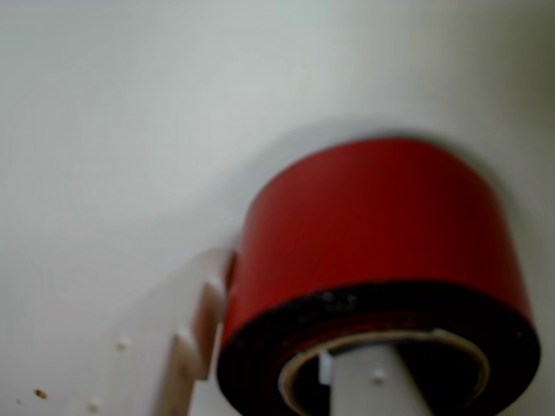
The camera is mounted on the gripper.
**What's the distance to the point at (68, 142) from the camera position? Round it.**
13 centimetres

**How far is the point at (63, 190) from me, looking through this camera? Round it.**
14 centimetres

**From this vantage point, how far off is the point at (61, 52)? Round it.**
11 centimetres

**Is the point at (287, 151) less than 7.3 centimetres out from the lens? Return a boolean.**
false

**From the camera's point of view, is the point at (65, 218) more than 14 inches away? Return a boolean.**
false

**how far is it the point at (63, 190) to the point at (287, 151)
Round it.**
9 centimetres

